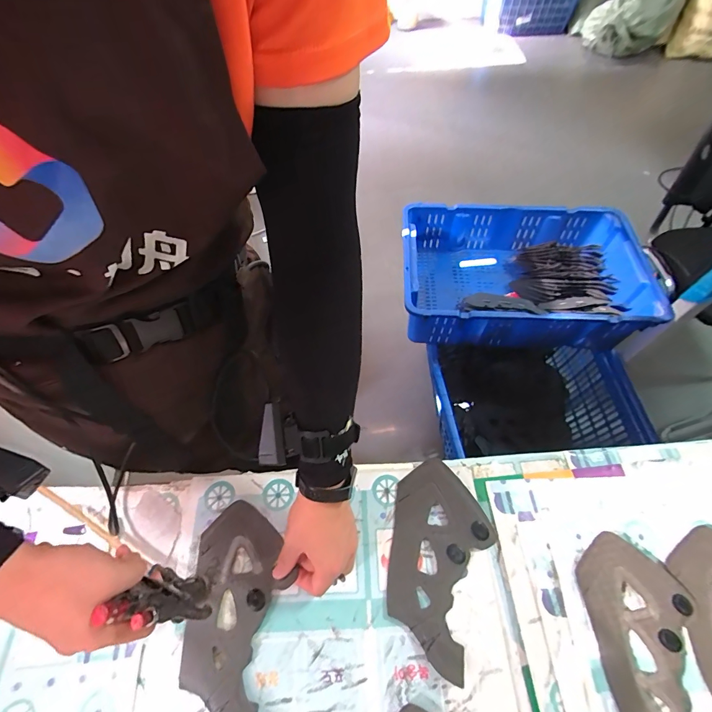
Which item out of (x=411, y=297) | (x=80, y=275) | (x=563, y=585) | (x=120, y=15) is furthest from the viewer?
(x=411, y=297)

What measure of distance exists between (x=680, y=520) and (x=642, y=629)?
158 millimetres

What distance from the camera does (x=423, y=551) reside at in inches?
18.48

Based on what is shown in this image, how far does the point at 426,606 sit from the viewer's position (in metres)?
0.440

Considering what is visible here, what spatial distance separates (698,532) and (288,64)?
69.0 centimetres

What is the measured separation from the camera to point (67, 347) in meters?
0.302

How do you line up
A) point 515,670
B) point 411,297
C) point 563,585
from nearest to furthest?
point 515,670, point 563,585, point 411,297

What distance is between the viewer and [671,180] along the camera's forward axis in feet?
3.589

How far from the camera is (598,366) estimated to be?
1136mm

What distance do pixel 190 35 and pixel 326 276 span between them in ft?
0.644

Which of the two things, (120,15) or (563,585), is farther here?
(563,585)

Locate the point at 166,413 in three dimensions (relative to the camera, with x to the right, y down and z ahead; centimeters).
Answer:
(-20.7, 6.3, 40.4)

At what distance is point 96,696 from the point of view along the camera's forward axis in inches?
15.73

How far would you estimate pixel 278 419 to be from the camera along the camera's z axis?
0.391 metres

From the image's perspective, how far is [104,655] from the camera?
1.364 ft

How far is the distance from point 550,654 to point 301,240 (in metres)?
0.527

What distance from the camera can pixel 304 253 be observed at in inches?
13.55

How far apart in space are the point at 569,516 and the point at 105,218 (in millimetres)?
589

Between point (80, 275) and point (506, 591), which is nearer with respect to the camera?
point (80, 275)

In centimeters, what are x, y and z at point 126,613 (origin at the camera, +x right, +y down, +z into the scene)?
(-19.2, 21.6, 30.9)

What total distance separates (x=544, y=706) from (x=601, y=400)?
97.9 centimetres

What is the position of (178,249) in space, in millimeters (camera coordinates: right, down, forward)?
(-135, -81, 280)

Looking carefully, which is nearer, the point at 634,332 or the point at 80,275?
the point at 80,275
